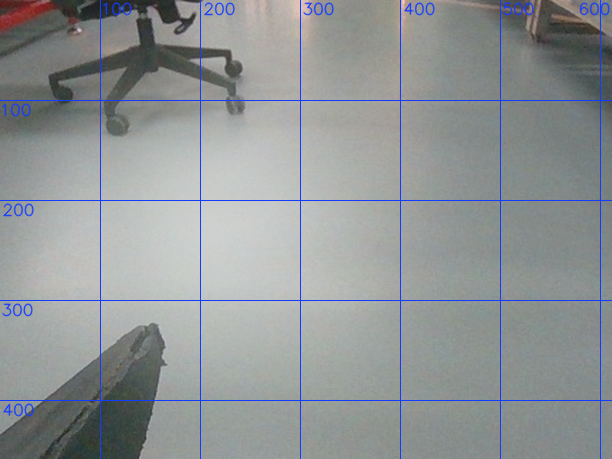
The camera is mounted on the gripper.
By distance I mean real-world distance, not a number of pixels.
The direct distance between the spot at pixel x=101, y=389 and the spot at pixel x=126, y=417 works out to 0.9 centimeters.
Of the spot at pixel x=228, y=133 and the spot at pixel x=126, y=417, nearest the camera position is the spot at pixel x=126, y=417.
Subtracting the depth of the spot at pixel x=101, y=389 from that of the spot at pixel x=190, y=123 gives 164.4 centimeters.
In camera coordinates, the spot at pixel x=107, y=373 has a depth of 8.8 centimeters.
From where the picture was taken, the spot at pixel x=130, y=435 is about 9.3 centimeters away.
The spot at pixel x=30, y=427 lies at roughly 7.8 centimeters from the camera.
